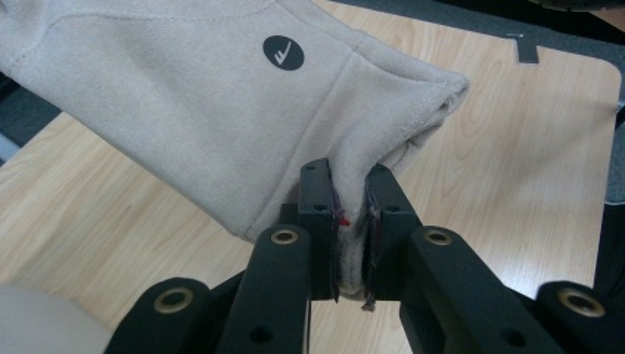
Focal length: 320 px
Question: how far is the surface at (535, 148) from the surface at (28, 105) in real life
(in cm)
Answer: roughly 185cm

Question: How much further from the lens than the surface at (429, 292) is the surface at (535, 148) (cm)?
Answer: It's 25cm farther away.

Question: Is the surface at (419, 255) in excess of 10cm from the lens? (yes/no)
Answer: No.

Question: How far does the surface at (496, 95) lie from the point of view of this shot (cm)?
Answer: The surface at (496, 95) sits about 35cm away.

